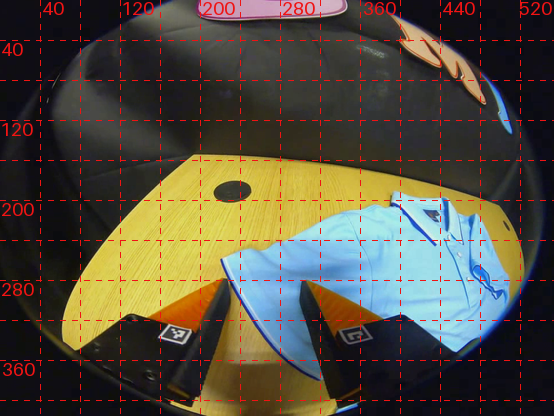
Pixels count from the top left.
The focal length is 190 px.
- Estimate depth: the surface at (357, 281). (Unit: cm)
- Approximately 14.4cm.
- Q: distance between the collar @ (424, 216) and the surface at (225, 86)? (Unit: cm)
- About 40.4cm.
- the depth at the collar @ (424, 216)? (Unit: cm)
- Approximately 22.6cm.
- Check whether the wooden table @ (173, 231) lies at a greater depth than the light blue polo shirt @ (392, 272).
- Yes.
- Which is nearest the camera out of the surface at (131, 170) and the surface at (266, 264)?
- The surface at (266, 264) is nearer.
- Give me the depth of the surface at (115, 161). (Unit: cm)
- Its depth is about 31.1cm.
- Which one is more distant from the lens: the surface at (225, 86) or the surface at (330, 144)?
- The more distant is the surface at (330, 144).
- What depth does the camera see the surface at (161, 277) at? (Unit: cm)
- 13.5cm, roughly.
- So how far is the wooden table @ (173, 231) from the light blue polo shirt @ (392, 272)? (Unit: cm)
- Just about 24.4cm.
